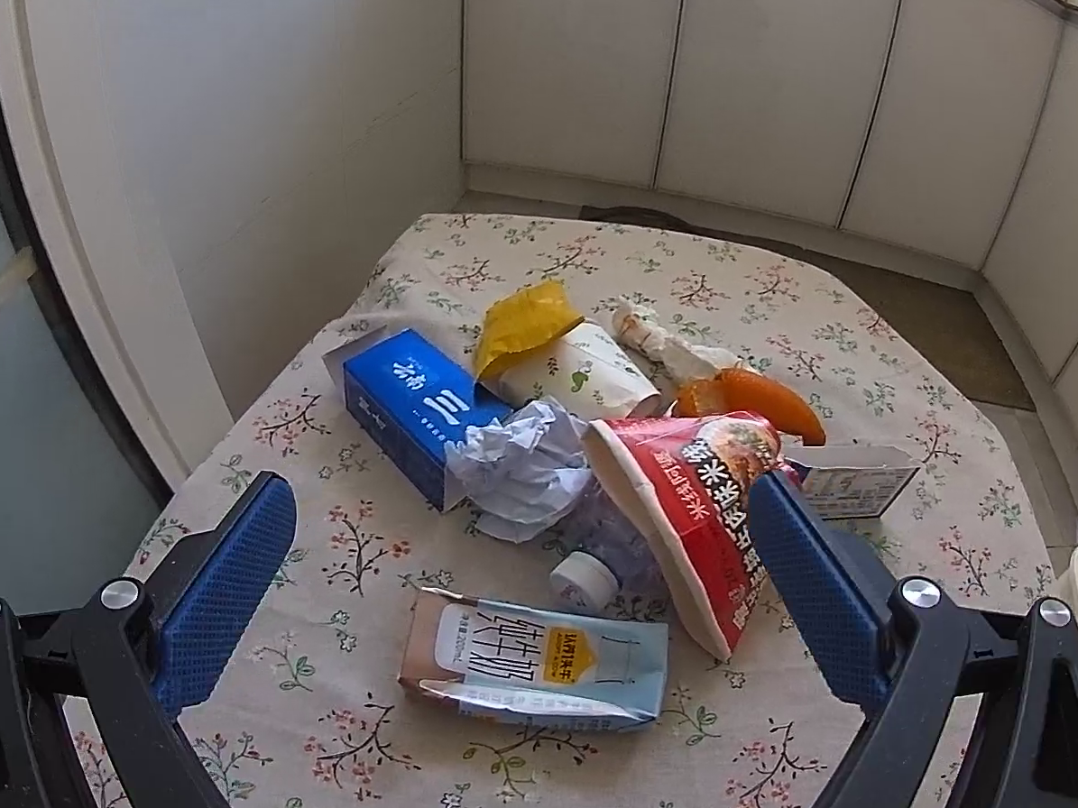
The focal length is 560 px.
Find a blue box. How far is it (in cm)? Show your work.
Location: (416, 404)
Edge pixels: (381, 447), (452, 361)
Span in pixels = √((452 − 381)² + (447 − 361)²) = 112 px
True span ≈ 6.9 cm
Depth = focal length × true span ÷ span in pixels = 560 × 6.9 ÷ 112 = 34.5 cm
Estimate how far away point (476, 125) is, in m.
1.067
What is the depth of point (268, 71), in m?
0.475
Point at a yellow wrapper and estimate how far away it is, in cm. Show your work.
Location: (521, 323)
Edge pixels: (476, 349), (565, 297)
Span in pixels = √((565 − 476)² + (349 − 297)²) = 103 px
True span ≈ 6.7 cm
Depth = focal length × true span ÷ span in pixels = 560 × 6.7 ÷ 103 = 36.4 cm
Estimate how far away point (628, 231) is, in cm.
54.0
